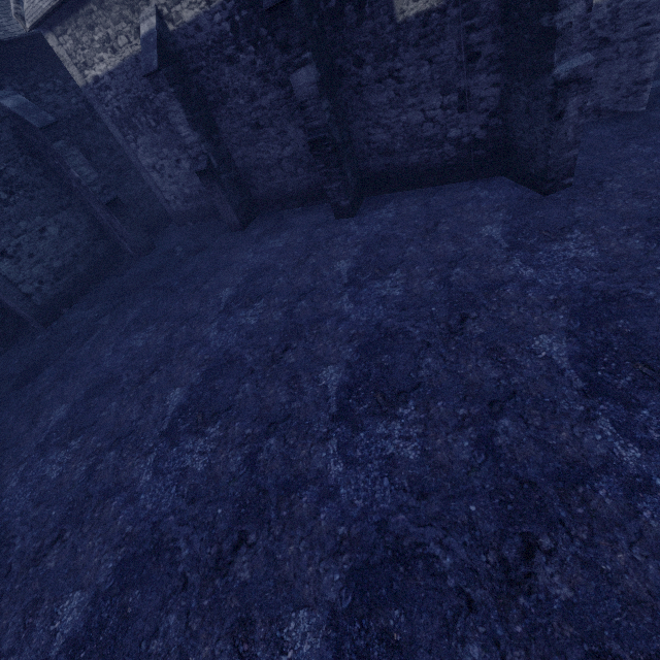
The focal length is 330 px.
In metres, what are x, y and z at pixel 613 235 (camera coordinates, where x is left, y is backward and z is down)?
(-4.98, -5.81, -1.66)

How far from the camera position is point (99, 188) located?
1173 centimetres

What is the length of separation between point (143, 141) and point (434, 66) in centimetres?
1014

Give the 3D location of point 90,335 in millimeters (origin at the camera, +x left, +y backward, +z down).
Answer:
(7198, -9906, 170)

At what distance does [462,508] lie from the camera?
146 inches

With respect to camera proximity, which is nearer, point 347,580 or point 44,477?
point 347,580

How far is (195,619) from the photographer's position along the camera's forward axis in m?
3.81

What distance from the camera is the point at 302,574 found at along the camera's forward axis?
12.4 feet

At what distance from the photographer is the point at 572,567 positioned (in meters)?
3.09

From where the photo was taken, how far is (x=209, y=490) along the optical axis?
194 inches

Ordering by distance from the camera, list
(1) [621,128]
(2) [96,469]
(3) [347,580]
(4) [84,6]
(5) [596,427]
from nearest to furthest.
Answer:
1. (3) [347,580]
2. (5) [596,427]
3. (2) [96,469]
4. (1) [621,128]
5. (4) [84,6]

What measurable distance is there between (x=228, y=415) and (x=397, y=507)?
3.29m

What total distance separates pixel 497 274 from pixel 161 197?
13377 millimetres

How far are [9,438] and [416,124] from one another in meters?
12.3

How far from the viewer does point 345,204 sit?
30.8 ft

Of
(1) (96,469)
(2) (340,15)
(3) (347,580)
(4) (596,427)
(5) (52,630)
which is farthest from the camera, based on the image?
(2) (340,15)

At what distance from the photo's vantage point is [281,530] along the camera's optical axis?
165 inches

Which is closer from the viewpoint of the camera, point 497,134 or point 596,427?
point 596,427

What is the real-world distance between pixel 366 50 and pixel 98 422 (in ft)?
33.3

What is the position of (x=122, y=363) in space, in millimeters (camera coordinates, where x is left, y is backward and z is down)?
(5170, -8211, 834)

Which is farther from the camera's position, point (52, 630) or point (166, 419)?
point (166, 419)

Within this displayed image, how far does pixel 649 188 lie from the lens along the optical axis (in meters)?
6.35

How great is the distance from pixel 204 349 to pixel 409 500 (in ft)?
17.8
